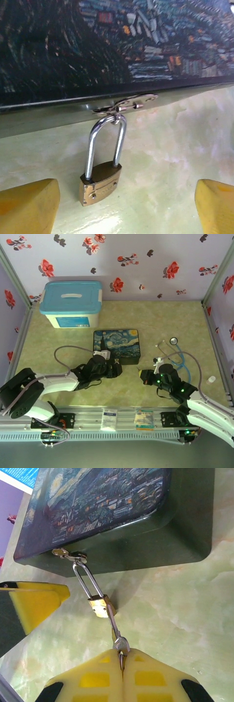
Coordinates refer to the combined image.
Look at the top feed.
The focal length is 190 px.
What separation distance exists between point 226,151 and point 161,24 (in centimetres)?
23.7

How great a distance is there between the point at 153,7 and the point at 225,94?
25.5cm

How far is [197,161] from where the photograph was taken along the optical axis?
224mm

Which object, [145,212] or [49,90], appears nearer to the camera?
[49,90]

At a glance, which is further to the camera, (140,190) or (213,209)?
(140,190)

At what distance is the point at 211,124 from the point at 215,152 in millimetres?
38

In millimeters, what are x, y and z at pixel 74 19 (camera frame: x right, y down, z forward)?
(-15, -34, 67)

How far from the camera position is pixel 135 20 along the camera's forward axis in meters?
0.084

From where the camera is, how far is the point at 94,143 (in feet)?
0.342

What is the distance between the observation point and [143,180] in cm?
17.5

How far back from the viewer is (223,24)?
0.443 feet

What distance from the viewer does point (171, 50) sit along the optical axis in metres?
0.094

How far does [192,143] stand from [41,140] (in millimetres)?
169

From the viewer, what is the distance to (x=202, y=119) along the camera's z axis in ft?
0.809

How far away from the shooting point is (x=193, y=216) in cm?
20.1

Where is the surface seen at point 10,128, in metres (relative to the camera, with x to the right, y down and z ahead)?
(-0.045, 0.005, 0.083)

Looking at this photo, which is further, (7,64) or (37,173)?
(37,173)

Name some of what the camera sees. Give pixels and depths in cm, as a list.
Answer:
- small brass padlock (100, 183): 12.4 cm
